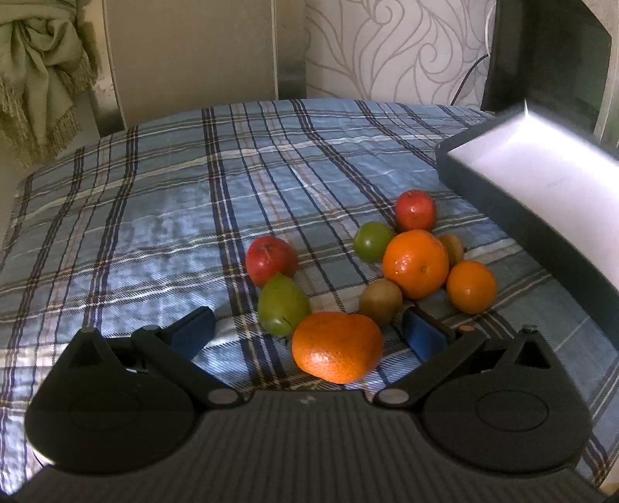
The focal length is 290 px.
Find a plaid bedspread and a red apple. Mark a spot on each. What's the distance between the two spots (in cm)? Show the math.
Plaid bedspread: at (136, 231), depth ≈ 21.1 cm
Red apple: at (271, 255), depth ≈ 15.7 cm
Difference in the image plane ≈ 12.5 cm
Depth difference = 21.1 − 15.7 = 5.4 cm
Distance = √(difference in the image plane² + depth difference²) = √(12.5² + 5.4²) = 13.6 cm
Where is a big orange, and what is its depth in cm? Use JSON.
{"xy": [416, 260], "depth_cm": 14.6}
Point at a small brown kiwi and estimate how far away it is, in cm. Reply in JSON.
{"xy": [381, 297], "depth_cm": 14.3}
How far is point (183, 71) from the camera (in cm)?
39.1
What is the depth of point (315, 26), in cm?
43.9
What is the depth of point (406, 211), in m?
0.192
